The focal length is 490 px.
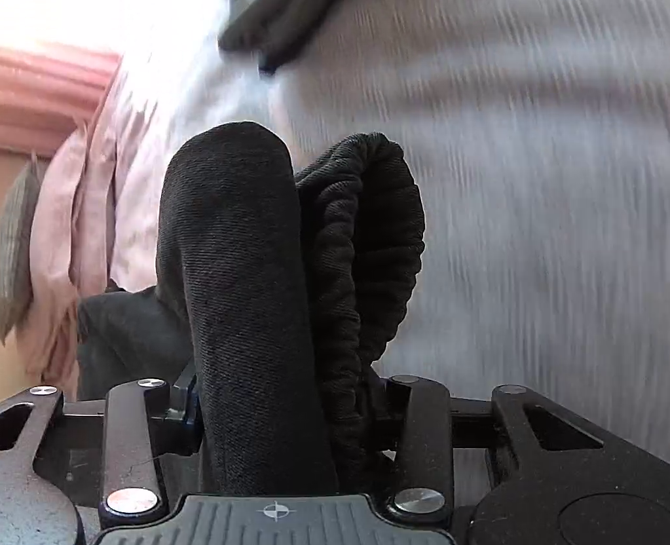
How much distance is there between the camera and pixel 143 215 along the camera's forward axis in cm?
79.7

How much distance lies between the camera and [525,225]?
213 millimetres

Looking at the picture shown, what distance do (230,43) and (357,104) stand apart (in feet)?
0.546

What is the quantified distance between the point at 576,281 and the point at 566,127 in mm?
68

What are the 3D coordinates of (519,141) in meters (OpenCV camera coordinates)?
(0.090, -0.061, 0.219)

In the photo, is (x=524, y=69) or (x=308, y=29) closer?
(x=524, y=69)

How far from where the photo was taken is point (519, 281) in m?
0.213

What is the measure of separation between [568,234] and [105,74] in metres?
1.993

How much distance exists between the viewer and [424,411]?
88 mm

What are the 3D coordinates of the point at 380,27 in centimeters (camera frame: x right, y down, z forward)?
(3.7, -17.5, 32.0)

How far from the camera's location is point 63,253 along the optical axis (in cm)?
97.2

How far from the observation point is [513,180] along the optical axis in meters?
0.221

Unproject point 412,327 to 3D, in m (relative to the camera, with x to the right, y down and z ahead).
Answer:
(0.044, 0.032, 0.275)

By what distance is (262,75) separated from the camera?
462mm

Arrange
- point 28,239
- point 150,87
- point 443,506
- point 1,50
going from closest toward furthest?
point 443,506, point 150,87, point 28,239, point 1,50

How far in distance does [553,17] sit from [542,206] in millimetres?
95

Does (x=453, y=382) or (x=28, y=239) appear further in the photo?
(x=28, y=239)

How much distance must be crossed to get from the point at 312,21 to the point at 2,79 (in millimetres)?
1875

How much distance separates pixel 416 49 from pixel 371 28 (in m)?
0.061

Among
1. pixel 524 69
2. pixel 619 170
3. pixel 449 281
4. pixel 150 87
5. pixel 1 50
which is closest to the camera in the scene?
pixel 619 170

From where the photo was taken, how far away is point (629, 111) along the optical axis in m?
0.166

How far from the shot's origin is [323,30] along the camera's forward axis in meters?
0.380

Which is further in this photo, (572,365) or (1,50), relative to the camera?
(1,50)
